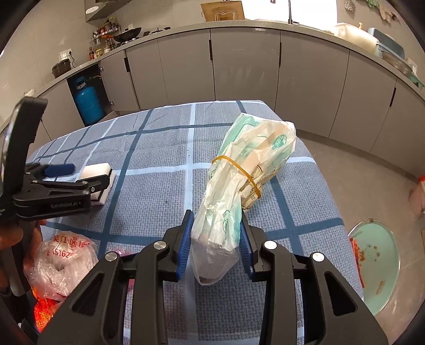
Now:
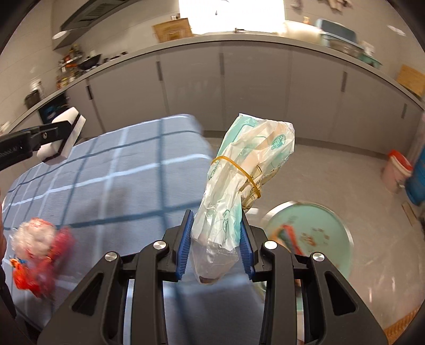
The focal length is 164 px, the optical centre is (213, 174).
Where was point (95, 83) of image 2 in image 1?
[133, 56]
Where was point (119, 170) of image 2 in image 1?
[201, 160]
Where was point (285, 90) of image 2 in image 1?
[338, 94]
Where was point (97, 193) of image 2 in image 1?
[169, 191]
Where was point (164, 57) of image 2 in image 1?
[217, 37]
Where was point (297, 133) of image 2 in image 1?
[341, 139]
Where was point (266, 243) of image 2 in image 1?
on the gripper
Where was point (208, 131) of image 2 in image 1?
hidden
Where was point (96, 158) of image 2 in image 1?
[155, 137]
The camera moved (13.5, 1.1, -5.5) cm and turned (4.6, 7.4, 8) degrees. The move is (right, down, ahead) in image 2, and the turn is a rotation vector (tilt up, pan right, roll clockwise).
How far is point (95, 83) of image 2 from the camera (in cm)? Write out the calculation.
Same point in image 1: (133, 56)
Lens distortion: too large to triangulate
Depth by eye ≈ 101.5 cm
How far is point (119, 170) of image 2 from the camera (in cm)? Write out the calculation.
Same point in image 1: (201, 160)
Lens distortion: too large to triangulate
Depth by eye ≈ 28.0 cm
